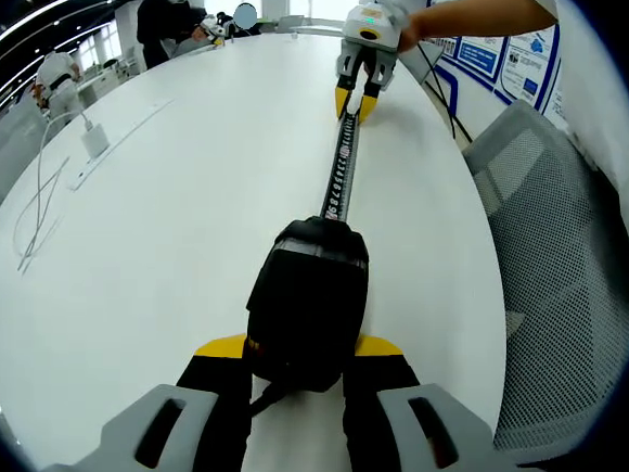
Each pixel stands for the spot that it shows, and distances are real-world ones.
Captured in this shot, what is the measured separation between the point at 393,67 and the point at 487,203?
0.801 feet

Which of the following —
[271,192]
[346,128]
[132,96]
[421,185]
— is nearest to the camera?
[271,192]

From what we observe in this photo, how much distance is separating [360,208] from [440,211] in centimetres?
9.6

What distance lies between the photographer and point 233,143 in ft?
0.870

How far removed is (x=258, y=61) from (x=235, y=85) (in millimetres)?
266

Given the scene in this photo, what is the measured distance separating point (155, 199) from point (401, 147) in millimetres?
320

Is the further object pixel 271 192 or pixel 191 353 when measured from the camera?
pixel 271 192

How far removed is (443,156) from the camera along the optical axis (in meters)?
0.292

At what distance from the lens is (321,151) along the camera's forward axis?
265 millimetres

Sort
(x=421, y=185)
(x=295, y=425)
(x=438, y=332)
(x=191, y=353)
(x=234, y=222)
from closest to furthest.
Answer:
(x=295, y=425) < (x=191, y=353) < (x=438, y=332) < (x=234, y=222) < (x=421, y=185)

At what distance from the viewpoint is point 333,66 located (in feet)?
1.771

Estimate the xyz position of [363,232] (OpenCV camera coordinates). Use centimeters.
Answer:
(4.3, -0.3, 19.8)

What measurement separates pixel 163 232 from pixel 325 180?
0.561 feet

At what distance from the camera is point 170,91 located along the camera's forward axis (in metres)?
0.408

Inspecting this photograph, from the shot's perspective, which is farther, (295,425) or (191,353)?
(191,353)

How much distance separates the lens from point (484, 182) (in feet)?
0.927

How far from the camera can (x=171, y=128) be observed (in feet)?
0.955

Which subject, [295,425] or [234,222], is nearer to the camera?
[295,425]

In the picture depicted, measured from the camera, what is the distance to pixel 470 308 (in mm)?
161

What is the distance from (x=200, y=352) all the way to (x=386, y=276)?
5.66 inches

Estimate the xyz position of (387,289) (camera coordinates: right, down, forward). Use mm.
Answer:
(57, 41, 170)

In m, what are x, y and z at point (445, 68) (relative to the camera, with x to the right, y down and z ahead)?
(1.863, -2.300, 2.170)

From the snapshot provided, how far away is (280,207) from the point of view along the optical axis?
0.209m
